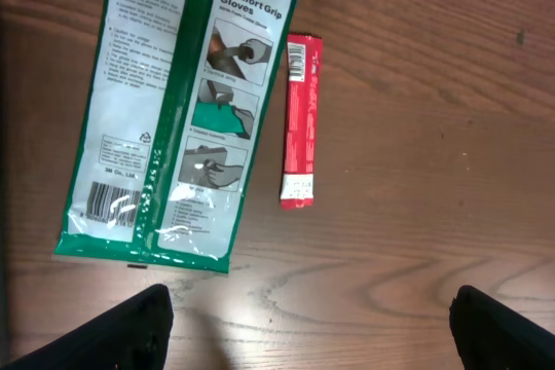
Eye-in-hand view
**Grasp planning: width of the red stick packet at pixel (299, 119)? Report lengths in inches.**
1.2 inches

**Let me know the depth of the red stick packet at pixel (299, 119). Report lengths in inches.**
11.9 inches

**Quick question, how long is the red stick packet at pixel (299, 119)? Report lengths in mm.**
158 millimeters

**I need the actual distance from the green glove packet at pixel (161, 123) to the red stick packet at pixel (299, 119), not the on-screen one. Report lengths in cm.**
11.5 centimeters

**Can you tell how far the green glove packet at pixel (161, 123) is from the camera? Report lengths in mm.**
263 millimeters

